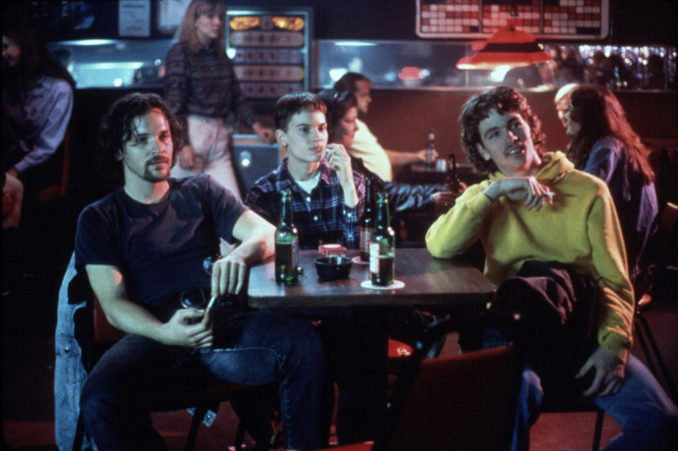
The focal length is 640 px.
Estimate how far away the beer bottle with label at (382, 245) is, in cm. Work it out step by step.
Edges: (384, 192), (380, 286)
True size: about 26.5 cm
Size in pixels = sqrt((384 - 380)^2 + (286 - 192)^2) = 94 px
Depth = focal length * true size / size in pixels = 640 * 26.5 / 94 = 180.4 cm
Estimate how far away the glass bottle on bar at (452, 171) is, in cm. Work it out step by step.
Edges: (449, 153), (456, 194)
True size: about 22.5 cm
Size in pixels = sqrt((456 - 449)^2 + (194 - 153)^2) = 42 px
Depth = focal length * true size / size in pixels = 640 * 22.5 / 42 = 342.9 cm
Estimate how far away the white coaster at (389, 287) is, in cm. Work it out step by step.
Edges: (360, 285), (405, 284)
True size: about 12.5 cm
Size in pixels = sqrt((405 - 360)^2 + (285 - 284)^2) = 45 px
Depth = focal length * true size / size in pixels = 640 * 12.5 / 45 = 177.8 cm
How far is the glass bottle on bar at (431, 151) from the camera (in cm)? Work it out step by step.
Edges: (432, 130), (432, 167)
True size: about 33.1 cm
Size in pixels = 167 - 130 = 37 px
Depth = focal length * true size / size in pixels = 640 * 33.1 / 37 = 572.5 cm
